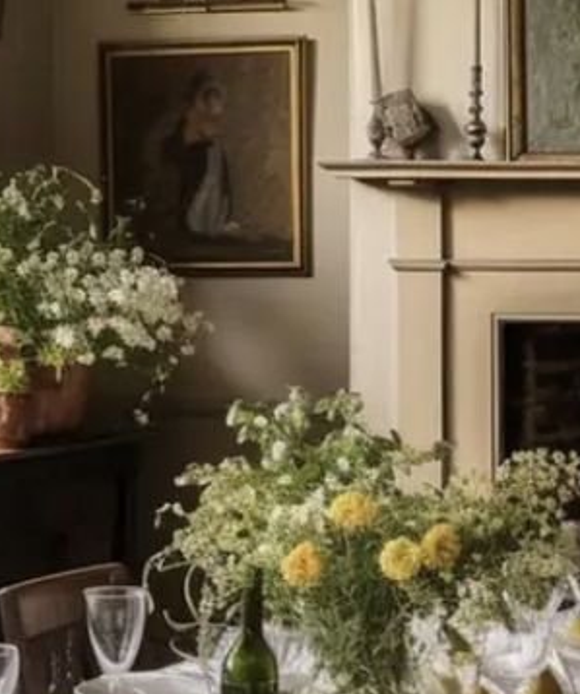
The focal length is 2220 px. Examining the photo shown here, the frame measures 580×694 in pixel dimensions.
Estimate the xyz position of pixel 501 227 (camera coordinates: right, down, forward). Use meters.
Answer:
(0.48, -0.27, 5.06)

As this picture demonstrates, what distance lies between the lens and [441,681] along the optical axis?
8.29 ft

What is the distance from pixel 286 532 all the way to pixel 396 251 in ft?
8.87

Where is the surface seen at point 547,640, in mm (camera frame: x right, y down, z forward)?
(309, 352, 2651)

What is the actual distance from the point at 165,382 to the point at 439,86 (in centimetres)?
110

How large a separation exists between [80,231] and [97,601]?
10.2 ft

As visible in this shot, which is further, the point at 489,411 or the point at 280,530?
the point at 489,411

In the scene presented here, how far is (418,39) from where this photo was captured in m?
5.11

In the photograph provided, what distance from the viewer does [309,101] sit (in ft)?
18.0

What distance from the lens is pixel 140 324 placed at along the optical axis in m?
4.87

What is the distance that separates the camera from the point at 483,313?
5.08m

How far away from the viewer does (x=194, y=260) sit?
558 cm

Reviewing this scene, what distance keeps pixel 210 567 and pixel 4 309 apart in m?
2.34

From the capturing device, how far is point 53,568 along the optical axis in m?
5.09

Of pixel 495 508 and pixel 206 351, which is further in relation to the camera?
pixel 206 351

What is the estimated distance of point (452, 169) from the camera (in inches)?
194

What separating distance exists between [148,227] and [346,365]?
2.03 feet

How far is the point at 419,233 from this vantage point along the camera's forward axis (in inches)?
201

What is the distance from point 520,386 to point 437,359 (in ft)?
0.80

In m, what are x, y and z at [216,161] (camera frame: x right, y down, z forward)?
(-0.18, -0.46, 5.57)

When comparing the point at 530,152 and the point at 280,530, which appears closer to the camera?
the point at 280,530
